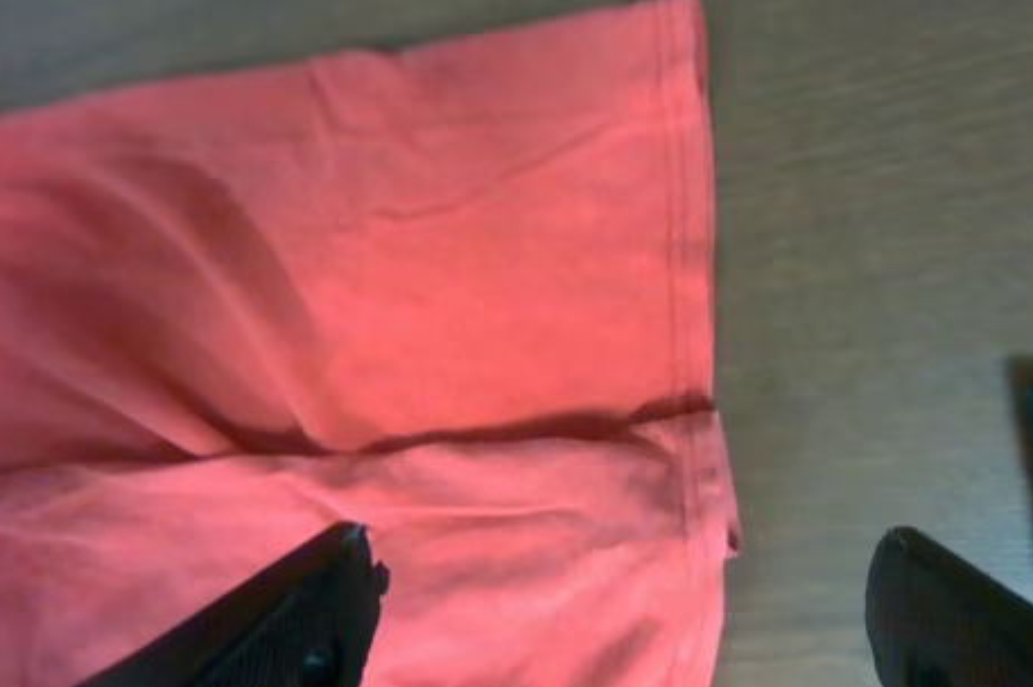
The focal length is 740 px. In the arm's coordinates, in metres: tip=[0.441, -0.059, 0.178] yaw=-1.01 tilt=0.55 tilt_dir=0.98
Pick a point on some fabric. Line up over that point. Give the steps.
Fabric: pixel (308, 292)
Going straight down, the gripper lands at: (744, 421)
Gap right in the image ≈ -0.189 m
Gap up in the image ≈ 0.050 m
Image right, in the arm's axes = (cos(yaw), sin(yaw)) = (cos(-1.01), sin(-1.01)) = (0.532, -0.847)
Image up, in the arm's axes = (-sin(yaw), cos(yaw)) = (0.847, 0.532)
Move = gap right × image right + gap up × image up = -0.189 × (0.532, -0.847) + 0.050 × (0.847, 0.532) = (-0.058, 0.187) m
Target = tip + move = (0.441, -0.059) + (-0.058, 0.187) = (0.383, 0.128) m
Length of the move = √((-0.058)² + 0.187²) = 0.196 m
Lined up to begin with (within 0.02 m)? 0.196 ≥ 0.02, so no
